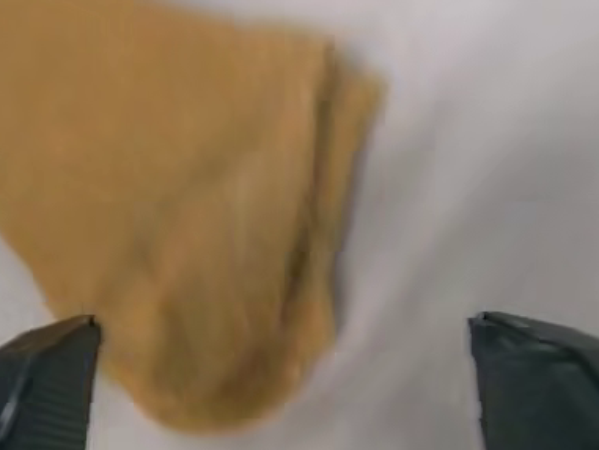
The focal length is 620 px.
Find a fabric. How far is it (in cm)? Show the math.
Pixel: (159, 151)
Opposite edges: (5, 238), (239, 26)
Size in pixels = √((239 − 5)² + (238 − 26)²) = 316 px
Physical size ≈ 8.9 cm
Distance = focal length × physical size ÷ size in pixels = 620 × 8.9 ÷ 316 = 17.5 cm
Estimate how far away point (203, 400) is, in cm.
13.8
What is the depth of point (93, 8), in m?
0.188
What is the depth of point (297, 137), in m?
0.146
